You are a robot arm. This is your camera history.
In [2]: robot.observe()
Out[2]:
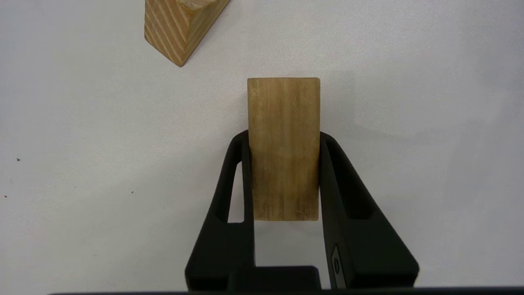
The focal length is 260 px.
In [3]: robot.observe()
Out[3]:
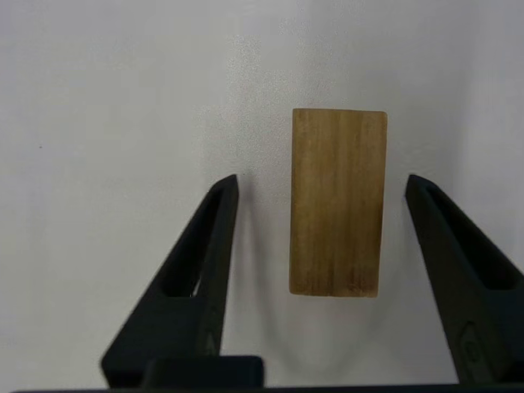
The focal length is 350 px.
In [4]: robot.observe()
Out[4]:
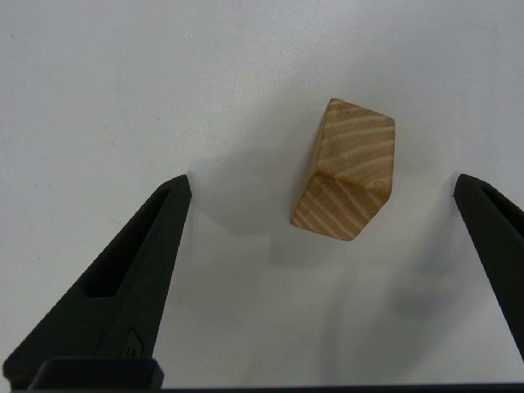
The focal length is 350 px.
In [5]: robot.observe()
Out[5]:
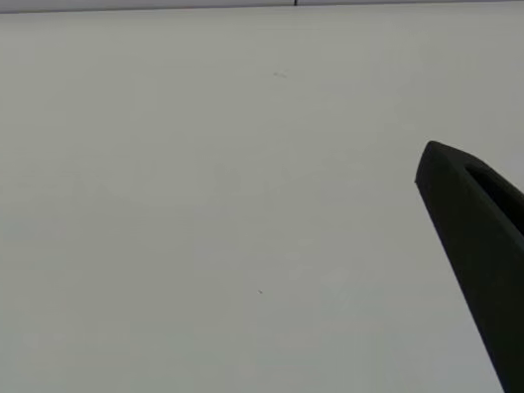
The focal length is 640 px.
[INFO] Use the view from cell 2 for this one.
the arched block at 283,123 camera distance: 10.5 cm
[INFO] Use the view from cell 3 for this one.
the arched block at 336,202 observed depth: 10.5 cm
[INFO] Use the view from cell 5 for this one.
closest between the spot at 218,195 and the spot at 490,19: the spot at 218,195
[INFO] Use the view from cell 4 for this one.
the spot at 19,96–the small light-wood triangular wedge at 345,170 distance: 11.5 cm
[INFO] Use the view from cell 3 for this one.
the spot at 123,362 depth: 6.7 cm
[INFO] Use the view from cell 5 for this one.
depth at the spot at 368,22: 73.6 cm
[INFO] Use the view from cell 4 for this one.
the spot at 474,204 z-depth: 10.4 cm
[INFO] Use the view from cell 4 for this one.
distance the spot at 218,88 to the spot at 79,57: 4.8 cm
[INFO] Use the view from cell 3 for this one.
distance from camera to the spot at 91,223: 14.6 cm
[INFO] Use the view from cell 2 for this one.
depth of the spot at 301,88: 10.2 cm
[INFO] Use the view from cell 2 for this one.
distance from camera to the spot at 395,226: 14.0 cm
